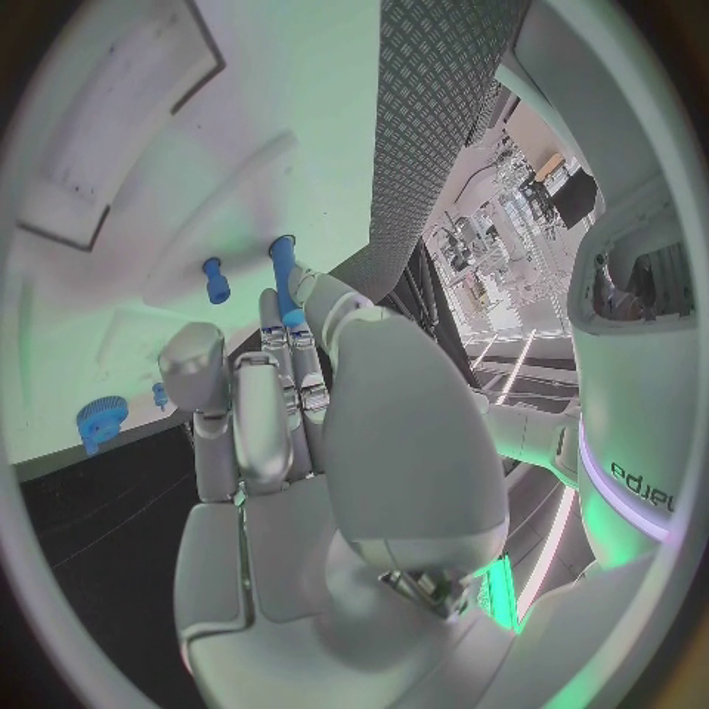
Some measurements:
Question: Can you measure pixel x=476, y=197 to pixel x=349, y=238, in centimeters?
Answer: 281.1 cm

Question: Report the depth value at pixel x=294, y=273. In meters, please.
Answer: 0.117 m

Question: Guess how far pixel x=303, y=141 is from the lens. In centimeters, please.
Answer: 7.7 cm

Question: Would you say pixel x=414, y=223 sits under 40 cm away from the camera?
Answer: yes

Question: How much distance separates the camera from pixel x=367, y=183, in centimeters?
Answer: 13.6 cm

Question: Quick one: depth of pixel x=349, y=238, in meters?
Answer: 0.195 m

